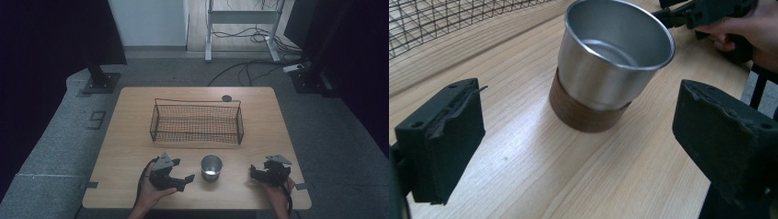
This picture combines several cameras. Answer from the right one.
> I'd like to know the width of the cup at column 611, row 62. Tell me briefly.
Approximately 0.068m.
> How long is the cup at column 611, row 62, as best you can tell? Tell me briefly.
Around 0.109m long.
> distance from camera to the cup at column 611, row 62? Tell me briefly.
Roughly 0.144m from the viewpoint.
